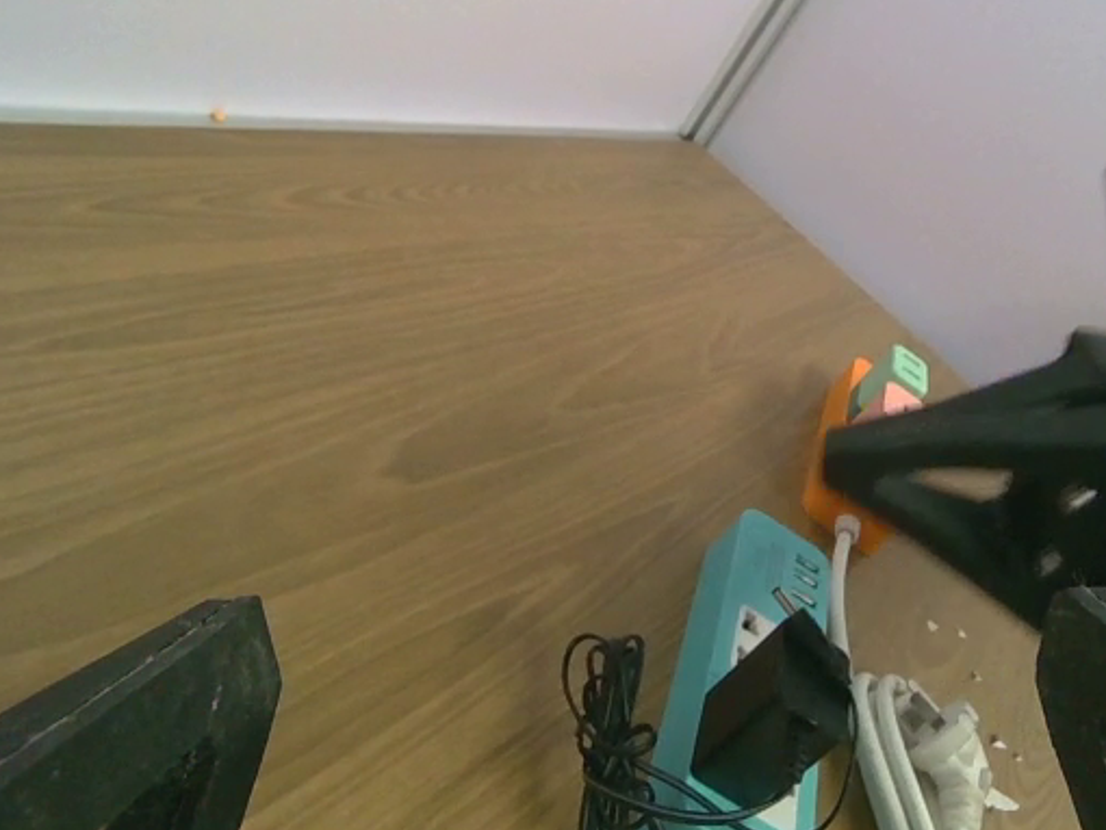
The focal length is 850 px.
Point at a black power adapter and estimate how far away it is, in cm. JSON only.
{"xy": [775, 714], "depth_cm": 24.8}
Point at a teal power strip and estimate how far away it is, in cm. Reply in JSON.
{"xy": [762, 560], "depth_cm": 36.6}
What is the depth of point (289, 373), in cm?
34.3
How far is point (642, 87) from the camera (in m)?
0.777
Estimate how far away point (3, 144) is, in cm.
35.2
